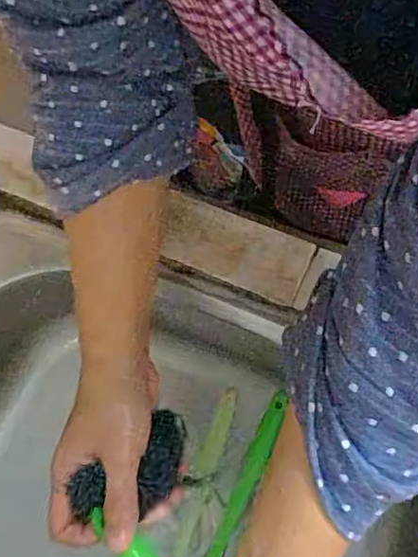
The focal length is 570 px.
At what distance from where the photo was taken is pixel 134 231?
37.3cm

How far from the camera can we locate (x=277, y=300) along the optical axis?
42.8cm

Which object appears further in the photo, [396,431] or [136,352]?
[136,352]

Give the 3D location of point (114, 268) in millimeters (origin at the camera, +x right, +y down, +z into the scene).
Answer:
(-59, -7, 371)

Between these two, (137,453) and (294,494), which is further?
(137,453)

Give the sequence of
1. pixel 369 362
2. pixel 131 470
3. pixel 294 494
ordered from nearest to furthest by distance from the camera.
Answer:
pixel 369 362 < pixel 294 494 < pixel 131 470

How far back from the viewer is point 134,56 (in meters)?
0.331

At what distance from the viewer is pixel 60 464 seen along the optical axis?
1.283 ft

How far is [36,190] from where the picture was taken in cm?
48.0

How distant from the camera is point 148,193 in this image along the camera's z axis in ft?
1.229

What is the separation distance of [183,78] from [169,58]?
0.053 ft

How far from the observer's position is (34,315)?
0.540 m

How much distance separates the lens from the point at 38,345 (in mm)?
558

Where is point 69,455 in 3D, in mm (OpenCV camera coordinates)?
(-89, 115, 388)

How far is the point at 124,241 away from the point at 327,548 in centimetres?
21.5

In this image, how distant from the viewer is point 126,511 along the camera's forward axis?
0.372m

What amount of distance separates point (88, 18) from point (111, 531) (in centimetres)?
30.4

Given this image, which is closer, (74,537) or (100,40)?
(100,40)

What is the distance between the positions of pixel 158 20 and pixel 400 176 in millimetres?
174

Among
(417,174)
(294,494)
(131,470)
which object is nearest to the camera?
(417,174)

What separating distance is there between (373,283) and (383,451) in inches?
3.23

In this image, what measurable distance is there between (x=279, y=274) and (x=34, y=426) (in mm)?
305

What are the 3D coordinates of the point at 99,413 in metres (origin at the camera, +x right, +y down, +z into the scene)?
(-0.070, 0.087, 0.381)
